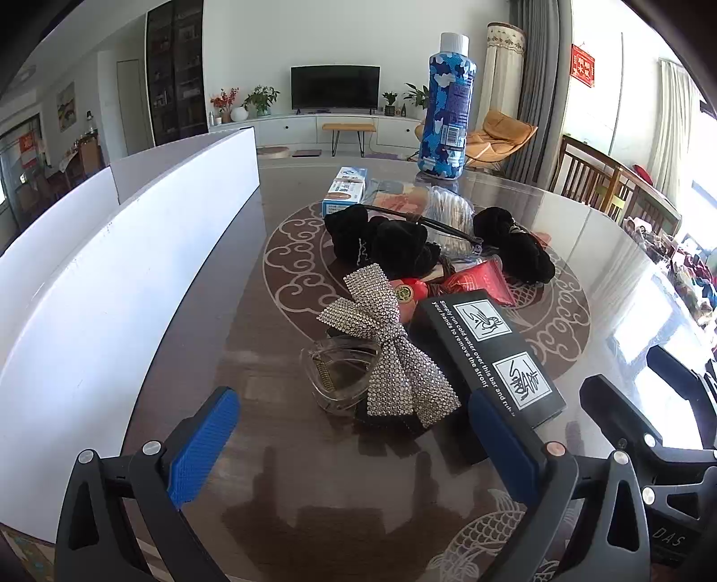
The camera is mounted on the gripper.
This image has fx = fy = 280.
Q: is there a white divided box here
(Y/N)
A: Y
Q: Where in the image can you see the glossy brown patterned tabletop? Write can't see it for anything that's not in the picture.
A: (359, 506)
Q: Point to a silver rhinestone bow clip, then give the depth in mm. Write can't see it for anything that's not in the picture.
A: (389, 354), 125mm
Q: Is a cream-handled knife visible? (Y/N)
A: N
